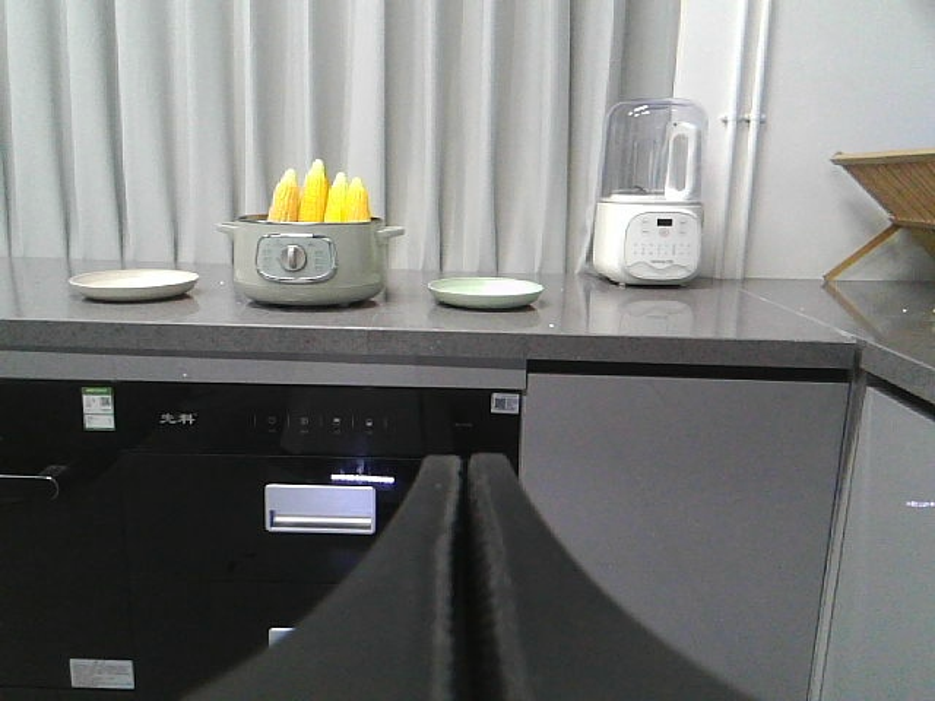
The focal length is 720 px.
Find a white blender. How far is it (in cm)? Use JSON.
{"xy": [647, 218], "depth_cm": 139.6}
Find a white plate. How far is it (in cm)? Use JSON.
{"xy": [114, 285], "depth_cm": 113.2}
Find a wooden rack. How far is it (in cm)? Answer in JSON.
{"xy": [897, 178], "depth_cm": 136.6}
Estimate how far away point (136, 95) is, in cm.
156.0
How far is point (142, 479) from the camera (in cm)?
107.3
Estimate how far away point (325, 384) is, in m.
1.041
